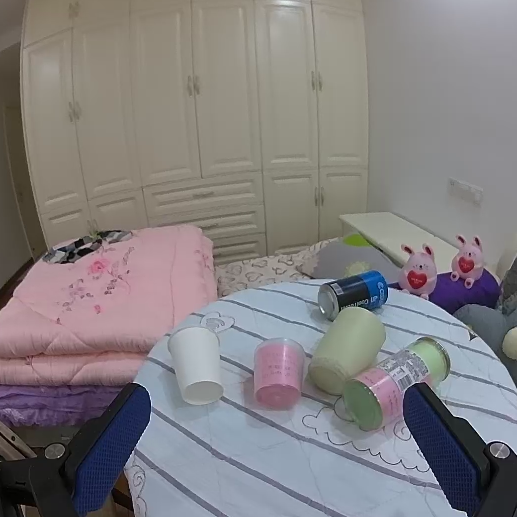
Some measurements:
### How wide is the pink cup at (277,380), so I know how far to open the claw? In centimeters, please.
~5.9 cm.

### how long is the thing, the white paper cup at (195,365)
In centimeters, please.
~10.2 cm.

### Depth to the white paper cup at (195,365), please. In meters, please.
~0.354 m.

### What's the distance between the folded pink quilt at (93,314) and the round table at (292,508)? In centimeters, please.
~83.4 cm.

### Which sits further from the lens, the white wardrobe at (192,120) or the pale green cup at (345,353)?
The white wardrobe.

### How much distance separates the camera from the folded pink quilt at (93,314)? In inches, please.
~32.6 in.

